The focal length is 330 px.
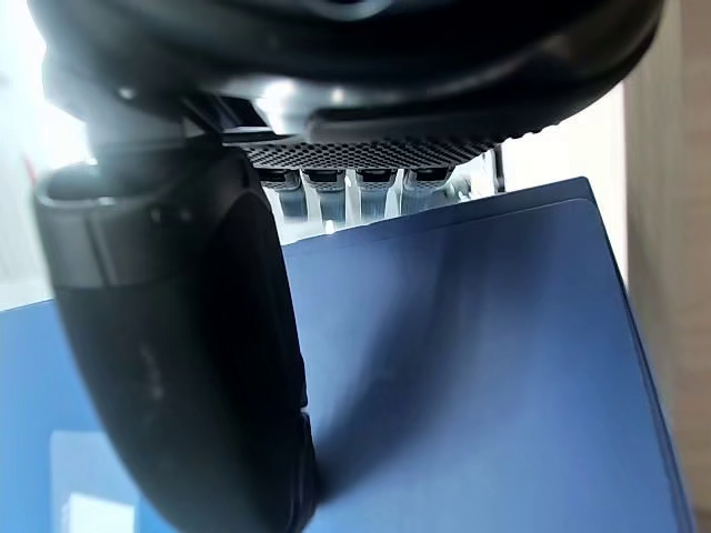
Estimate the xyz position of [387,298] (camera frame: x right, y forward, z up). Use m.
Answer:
(0.007, 0.096, -0.008)

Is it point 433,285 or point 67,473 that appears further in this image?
point 67,473

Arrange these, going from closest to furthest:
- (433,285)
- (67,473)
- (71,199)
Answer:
(71,199), (433,285), (67,473)

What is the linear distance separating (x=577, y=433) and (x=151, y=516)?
13.8 cm

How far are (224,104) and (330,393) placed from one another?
0.073 meters

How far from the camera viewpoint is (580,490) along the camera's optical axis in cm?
7.4

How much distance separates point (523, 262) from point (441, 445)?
0.052 meters

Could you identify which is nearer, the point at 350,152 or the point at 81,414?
the point at 350,152

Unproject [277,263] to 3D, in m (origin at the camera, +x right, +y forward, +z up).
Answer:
(-0.016, 0.065, 0.001)

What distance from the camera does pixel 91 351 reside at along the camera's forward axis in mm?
45

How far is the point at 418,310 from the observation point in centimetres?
9.3

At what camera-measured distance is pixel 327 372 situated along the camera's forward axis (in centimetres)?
9.4

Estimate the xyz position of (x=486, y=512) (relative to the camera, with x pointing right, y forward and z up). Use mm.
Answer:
(28, 76, -56)

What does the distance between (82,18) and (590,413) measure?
11.7cm

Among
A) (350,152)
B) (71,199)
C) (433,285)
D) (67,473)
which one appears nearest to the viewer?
(71,199)

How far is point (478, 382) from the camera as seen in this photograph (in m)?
0.085

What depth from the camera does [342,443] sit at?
88 millimetres

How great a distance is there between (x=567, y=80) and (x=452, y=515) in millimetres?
90

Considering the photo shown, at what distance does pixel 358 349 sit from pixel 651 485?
0.073 meters

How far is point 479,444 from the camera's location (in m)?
0.081

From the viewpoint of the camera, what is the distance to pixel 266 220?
6.2 cm

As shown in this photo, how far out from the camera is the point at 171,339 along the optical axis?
0.047 meters

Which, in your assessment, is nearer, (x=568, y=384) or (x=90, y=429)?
(x=568, y=384)
